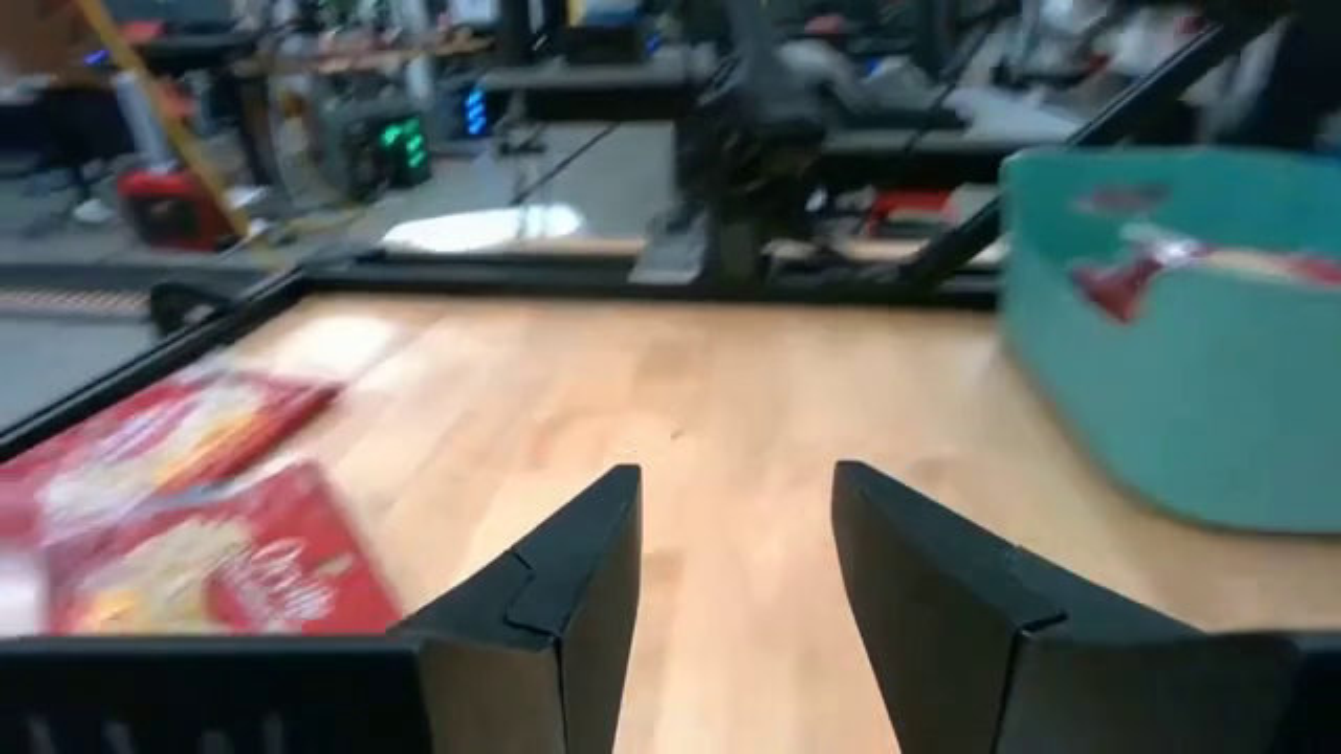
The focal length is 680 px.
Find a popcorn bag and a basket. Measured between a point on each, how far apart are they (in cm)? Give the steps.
Popcorn bag: pixel (239, 562), depth ≈ 26.8 cm
Basket: pixel (1189, 388), depth ≈ 26.9 cm
Difference across the image ≈ 38.6 cm
Depth difference = 26.9 − 26.8 = 0.1 cm
Distance = √(difference across the image² + depth difference²) = √(38.6² + 0.1²) = 38.6 cm
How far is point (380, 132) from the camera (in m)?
4.358
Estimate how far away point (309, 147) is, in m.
4.092
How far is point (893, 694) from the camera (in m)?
0.085
